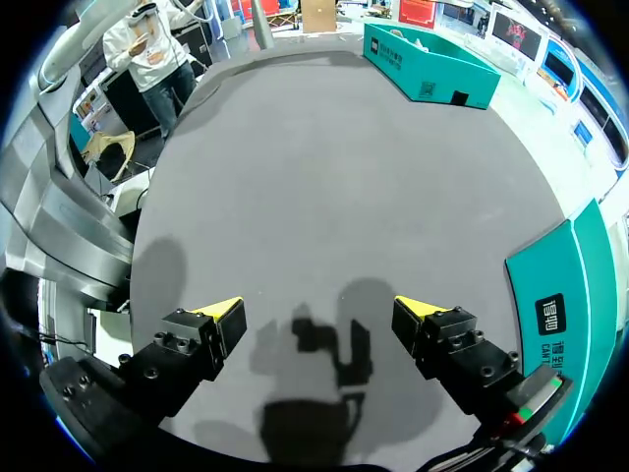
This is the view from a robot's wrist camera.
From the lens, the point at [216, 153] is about 14in away.
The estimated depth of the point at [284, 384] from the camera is 7in.
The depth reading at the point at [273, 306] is 9in.
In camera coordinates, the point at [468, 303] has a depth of 8in.
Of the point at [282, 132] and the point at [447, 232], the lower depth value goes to the point at [447, 232].
